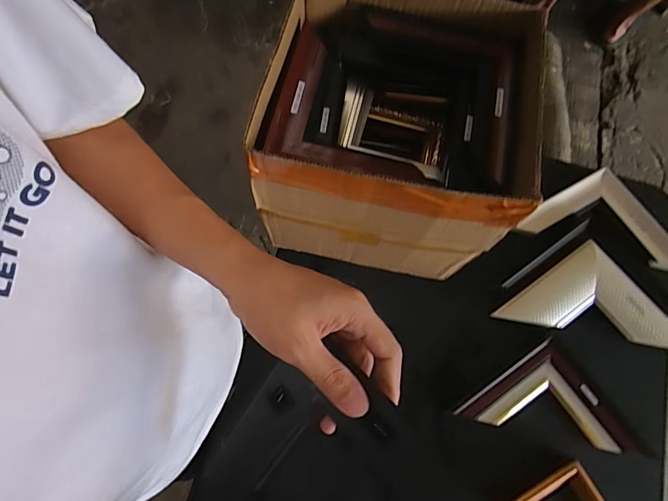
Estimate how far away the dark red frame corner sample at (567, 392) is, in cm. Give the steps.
Endpoints: (454, 409), (654, 454)
Physical size ≈ 28.8 cm
Apparent size = √((654 − 454)² + (454 − 409)²) = 205 px
Focal length ≈ 410 px
Distance from the camera = focal length × physical size / apparent size = 410 × 28.8 / 205 = 57.6 cm
